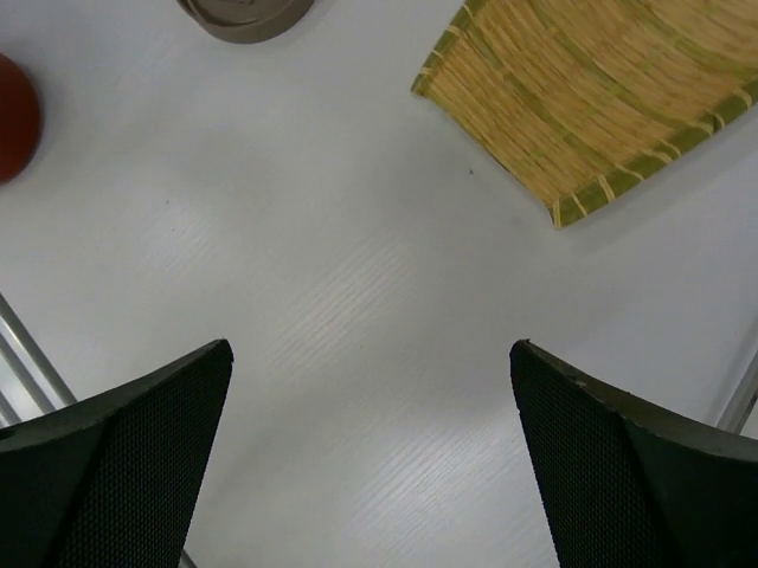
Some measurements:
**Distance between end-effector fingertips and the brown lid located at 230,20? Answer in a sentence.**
The straight-line distance between the gripper tips and the brown lid located at 230,20 is 29.7 cm.

